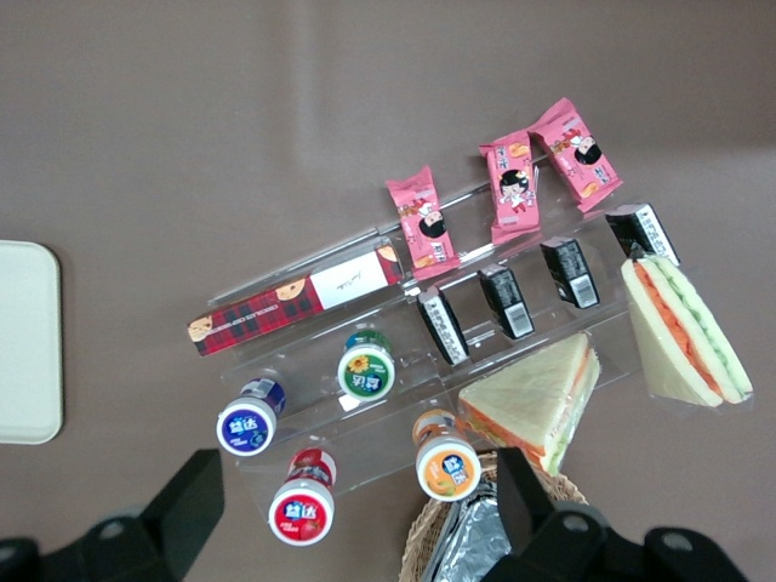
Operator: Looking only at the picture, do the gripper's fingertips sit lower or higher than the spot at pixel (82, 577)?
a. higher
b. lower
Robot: a. higher
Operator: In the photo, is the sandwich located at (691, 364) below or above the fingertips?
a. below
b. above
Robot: b. above
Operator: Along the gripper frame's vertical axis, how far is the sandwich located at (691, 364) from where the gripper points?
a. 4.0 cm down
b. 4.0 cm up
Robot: a. 4.0 cm down
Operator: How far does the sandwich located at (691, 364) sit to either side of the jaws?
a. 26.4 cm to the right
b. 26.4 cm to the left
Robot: a. 26.4 cm to the right
